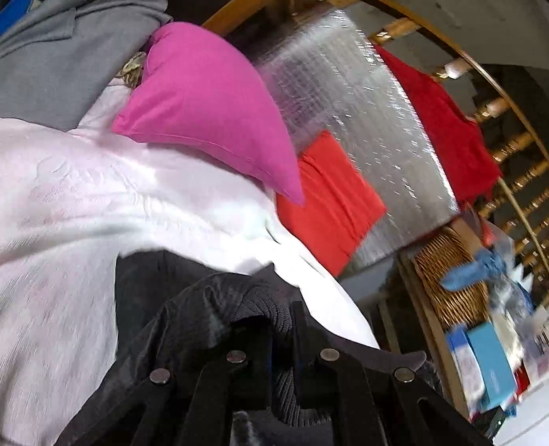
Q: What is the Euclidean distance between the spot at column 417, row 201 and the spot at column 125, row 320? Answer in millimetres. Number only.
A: 1098
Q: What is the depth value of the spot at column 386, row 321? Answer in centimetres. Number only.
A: 109.8
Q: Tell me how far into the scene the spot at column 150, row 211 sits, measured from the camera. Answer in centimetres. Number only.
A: 31.2
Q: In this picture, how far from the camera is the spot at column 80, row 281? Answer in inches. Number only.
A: 6.7
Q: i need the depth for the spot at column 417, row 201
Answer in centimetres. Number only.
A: 94.4
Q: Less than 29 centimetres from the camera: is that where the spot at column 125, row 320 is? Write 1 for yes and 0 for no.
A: 1
